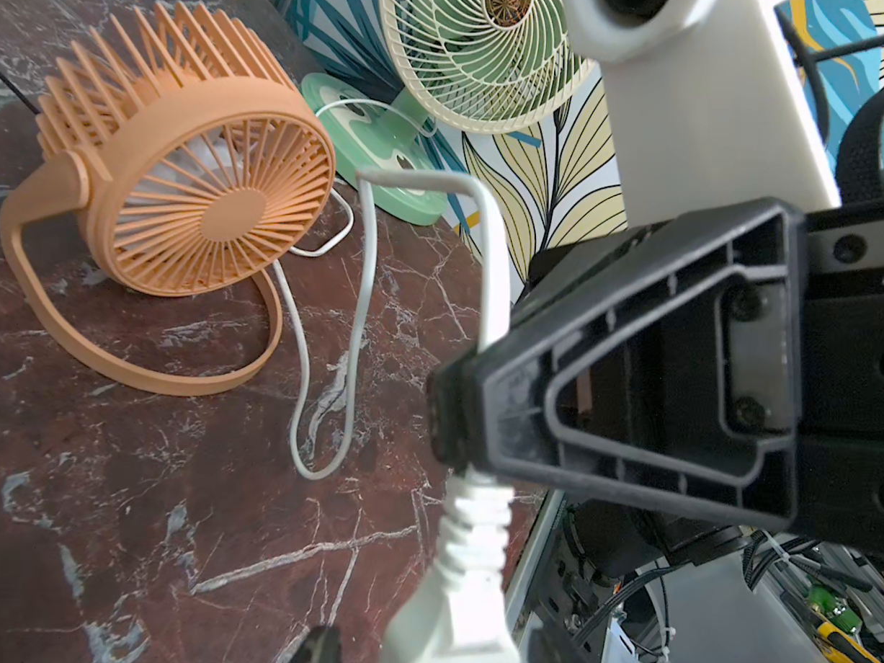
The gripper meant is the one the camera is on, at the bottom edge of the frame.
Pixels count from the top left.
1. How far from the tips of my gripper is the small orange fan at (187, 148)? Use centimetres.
~20.5 centimetres.
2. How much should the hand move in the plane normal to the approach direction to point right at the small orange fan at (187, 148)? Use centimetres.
10.4 centimetres left; 7.3 centimetres up.
